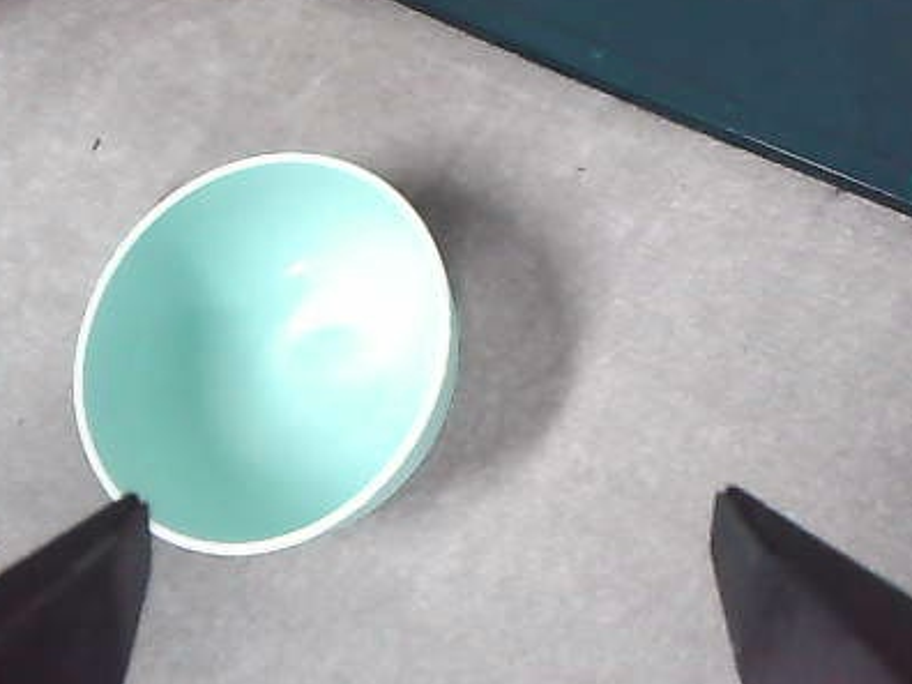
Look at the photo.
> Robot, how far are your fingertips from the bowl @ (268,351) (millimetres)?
224 millimeters
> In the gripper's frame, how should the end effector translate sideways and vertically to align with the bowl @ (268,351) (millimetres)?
left 54 millimeters / down 74 millimeters
